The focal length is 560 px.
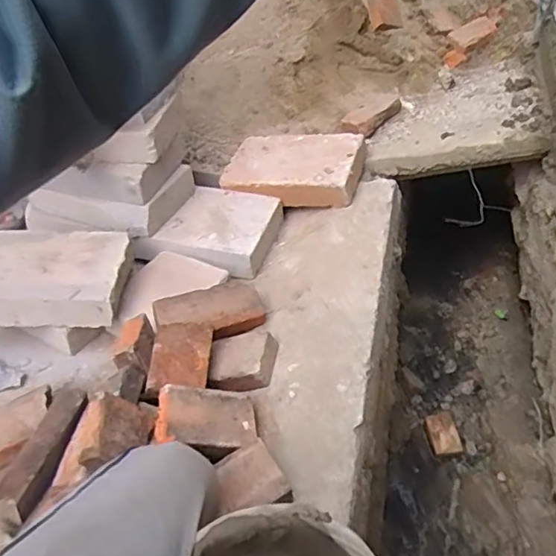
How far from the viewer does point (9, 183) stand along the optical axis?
0.22 meters

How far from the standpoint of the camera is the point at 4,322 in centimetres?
113.8

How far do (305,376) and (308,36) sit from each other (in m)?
1.12

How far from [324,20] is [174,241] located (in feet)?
2.89

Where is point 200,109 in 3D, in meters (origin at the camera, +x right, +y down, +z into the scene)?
(-0.225, -0.486, 1.604)

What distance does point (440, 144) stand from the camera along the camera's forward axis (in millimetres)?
1351

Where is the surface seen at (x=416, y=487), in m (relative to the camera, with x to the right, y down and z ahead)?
(0.296, 0.442, 1.231)

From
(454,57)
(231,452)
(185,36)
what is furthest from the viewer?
(454,57)

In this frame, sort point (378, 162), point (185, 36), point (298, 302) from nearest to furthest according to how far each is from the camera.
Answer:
point (185, 36) < point (298, 302) < point (378, 162)

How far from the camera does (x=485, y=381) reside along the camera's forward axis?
1406 millimetres

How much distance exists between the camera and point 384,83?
1.65m

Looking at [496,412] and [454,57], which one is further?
[454,57]

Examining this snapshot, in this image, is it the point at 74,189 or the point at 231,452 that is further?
the point at 74,189

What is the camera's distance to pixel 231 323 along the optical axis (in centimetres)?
109.8

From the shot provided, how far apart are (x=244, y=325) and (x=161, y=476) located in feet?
1.48

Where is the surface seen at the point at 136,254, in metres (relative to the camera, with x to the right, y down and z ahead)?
(-0.324, -0.056, 1.317)

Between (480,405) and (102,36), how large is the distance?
1326 millimetres

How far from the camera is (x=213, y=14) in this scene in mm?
218

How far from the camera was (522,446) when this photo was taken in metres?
1.25

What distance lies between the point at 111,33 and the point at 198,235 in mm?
1078

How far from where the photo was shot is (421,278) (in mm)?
1840

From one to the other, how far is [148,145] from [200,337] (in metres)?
0.46

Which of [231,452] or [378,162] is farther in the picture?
[378,162]
